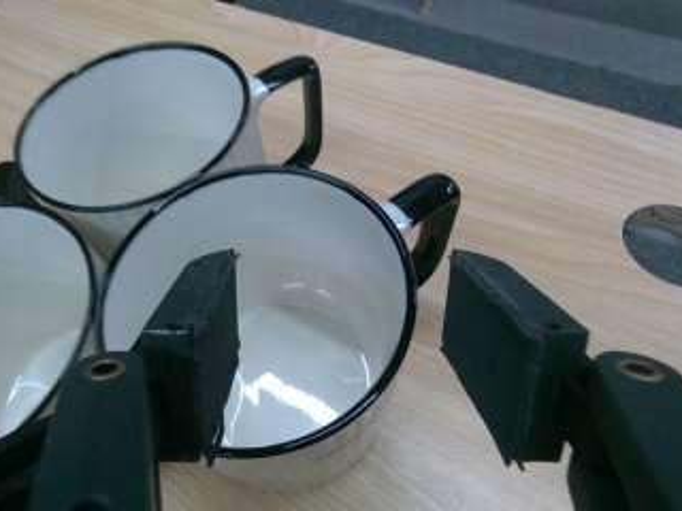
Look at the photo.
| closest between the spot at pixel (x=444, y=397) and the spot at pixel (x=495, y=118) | the spot at pixel (x=444, y=397) |
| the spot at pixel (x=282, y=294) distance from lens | 0.21 meters |
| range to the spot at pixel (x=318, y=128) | 0.23 meters |
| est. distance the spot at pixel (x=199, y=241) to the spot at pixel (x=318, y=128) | 0.11 meters |
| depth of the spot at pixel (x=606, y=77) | 1.19 meters |
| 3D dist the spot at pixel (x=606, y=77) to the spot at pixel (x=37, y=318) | 1.36 meters |
